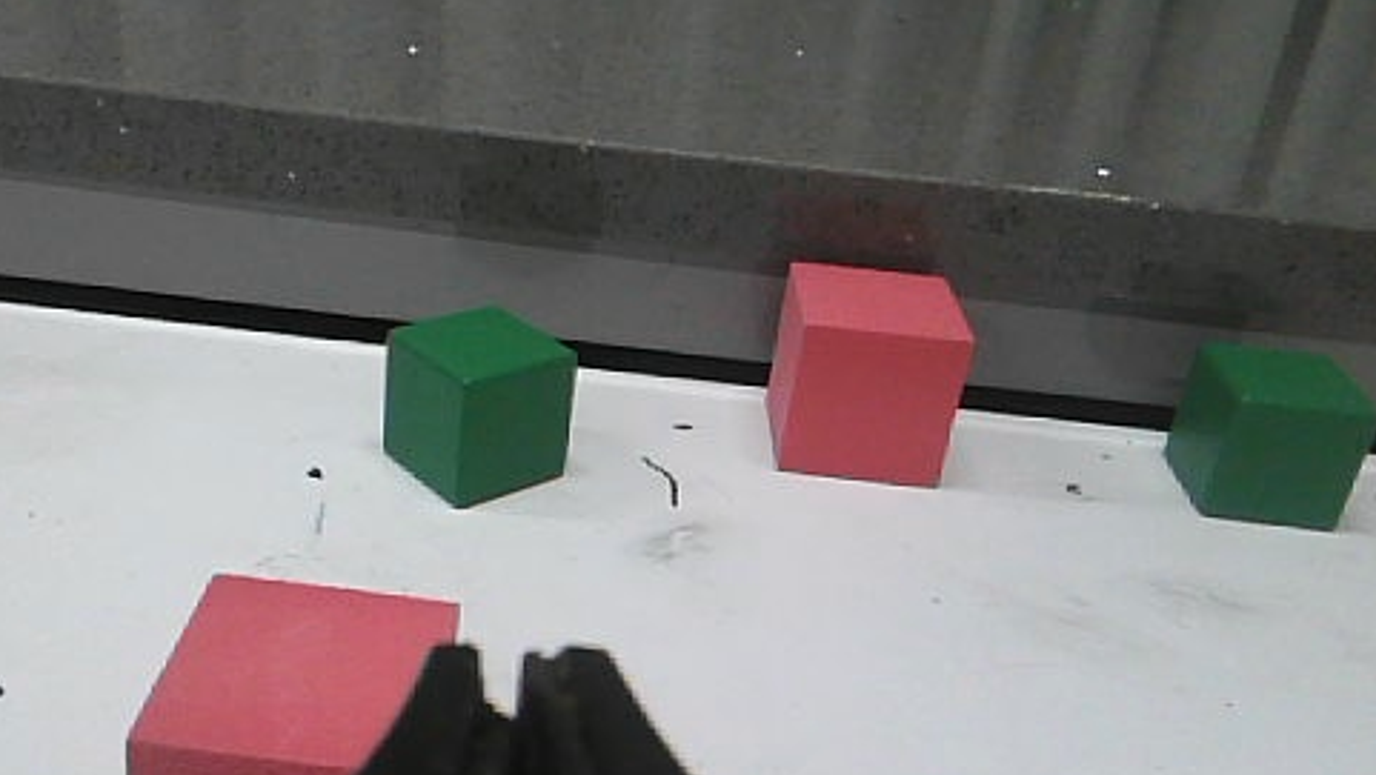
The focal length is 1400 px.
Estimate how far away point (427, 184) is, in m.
0.562
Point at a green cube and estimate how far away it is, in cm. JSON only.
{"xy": [479, 404], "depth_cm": 46.4}
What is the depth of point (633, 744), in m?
0.103
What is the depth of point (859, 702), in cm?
40.6
